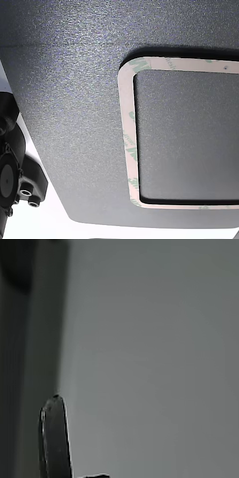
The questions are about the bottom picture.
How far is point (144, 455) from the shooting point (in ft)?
1.040

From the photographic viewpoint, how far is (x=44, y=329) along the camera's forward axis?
0.936 feet

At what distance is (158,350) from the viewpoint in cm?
31.5

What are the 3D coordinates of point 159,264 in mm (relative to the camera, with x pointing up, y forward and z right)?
(37, 312, 15)

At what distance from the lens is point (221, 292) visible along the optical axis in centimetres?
32.9

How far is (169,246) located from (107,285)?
32 mm

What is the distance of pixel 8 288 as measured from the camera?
339mm

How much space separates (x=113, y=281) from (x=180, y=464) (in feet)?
0.268

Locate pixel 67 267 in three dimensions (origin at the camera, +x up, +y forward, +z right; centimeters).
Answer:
(3.2, 27.6, -1.8)

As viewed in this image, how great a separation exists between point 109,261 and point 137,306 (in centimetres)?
2.1

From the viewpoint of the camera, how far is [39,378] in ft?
0.940

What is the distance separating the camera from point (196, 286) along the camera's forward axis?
322mm

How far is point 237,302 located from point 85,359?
0.248 ft

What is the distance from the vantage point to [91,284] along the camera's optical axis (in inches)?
11.69

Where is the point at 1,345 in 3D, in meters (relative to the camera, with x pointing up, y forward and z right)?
(0.006, 0.340, -0.051)

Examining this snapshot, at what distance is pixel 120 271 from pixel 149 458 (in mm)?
76

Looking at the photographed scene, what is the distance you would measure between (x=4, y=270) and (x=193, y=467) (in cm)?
11.6

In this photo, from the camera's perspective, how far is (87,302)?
296 millimetres
